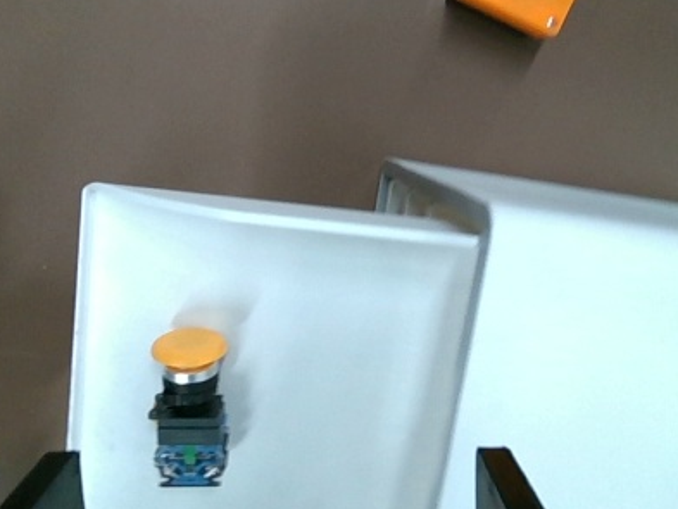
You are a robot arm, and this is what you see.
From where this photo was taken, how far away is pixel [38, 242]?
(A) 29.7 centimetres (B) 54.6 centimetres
B
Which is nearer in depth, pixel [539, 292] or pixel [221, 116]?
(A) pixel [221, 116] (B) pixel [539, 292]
B
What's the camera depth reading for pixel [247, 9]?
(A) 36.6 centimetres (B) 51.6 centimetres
B
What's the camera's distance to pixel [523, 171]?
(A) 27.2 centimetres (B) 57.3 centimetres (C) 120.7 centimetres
B
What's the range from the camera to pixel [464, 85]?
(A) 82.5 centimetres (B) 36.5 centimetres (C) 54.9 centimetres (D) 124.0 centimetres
C
